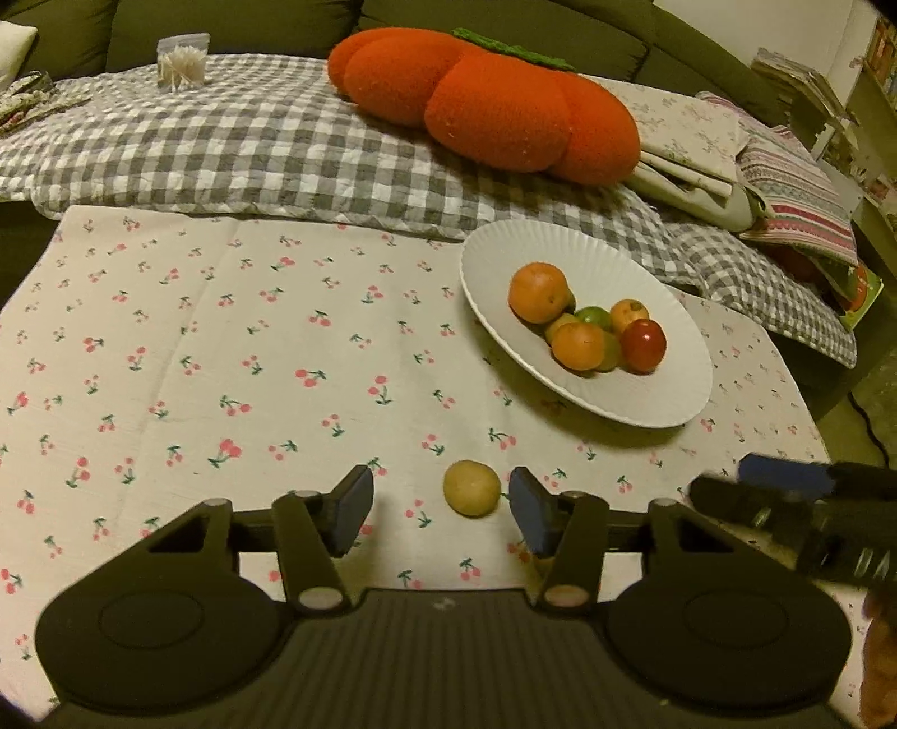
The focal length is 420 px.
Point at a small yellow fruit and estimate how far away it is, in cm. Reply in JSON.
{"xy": [472, 487], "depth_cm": 19.0}
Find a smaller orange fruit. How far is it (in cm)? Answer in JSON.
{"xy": [577, 345], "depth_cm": 25.2}
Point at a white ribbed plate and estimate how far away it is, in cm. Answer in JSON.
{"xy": [661, 393], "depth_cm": 26.3}
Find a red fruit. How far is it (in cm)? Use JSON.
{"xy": [644, 345], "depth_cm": 27.0}
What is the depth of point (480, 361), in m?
0.269
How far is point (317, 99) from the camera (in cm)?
36.2
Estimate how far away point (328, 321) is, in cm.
25.9
